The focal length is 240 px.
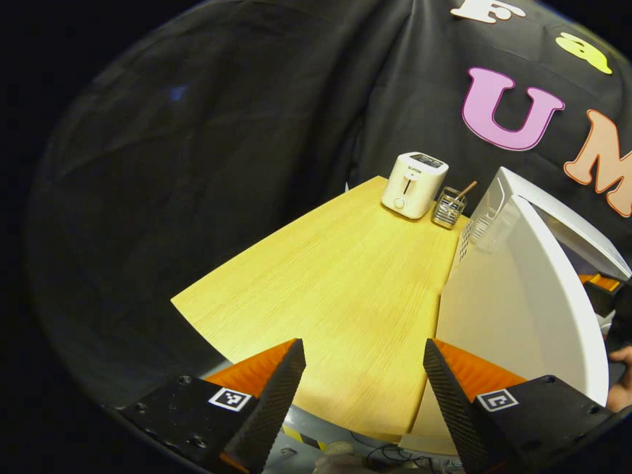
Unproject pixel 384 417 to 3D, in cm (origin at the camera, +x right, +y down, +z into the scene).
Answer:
(6.5, 24.9, 18.9)

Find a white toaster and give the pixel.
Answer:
(414, 184)

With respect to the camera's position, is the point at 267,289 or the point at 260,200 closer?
the point at 267,289

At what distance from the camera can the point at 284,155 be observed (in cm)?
55.3

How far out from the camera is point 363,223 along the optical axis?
0.525m

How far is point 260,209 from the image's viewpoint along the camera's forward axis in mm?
587

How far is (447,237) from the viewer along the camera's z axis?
54.2 centimetres

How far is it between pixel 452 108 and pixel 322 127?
43.4 cm

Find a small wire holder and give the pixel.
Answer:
(447, 211)

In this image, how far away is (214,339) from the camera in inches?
10.10

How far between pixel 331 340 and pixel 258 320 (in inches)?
4.11

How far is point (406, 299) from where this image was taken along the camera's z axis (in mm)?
354

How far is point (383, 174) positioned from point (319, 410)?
820 millimetres

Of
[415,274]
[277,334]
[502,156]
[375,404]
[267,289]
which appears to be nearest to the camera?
[375,404]

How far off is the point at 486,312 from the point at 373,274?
0.226 m

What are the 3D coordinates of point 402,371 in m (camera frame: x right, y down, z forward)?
(0.105, 0.207, 0.246)

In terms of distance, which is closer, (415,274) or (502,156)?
(415,274)

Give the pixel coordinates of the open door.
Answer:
(518, 305)

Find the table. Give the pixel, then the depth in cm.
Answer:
[337,297], 34.4 cm

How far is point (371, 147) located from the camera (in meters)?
0.763

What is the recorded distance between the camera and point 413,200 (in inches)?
21.12
